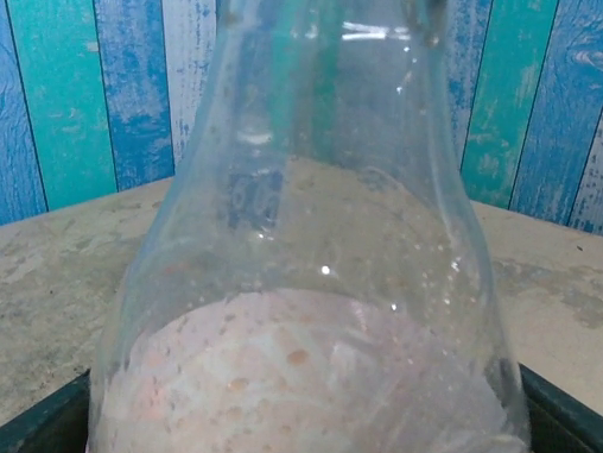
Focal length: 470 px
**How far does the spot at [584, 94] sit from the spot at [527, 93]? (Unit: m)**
0.068

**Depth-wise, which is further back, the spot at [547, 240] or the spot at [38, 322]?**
spot at [547, 240]

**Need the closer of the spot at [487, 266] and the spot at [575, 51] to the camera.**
spot at [487, 266]

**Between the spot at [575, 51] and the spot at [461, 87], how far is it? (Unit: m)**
0.150

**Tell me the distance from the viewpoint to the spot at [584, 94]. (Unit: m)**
0.584

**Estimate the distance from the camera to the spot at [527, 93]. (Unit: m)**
0.624

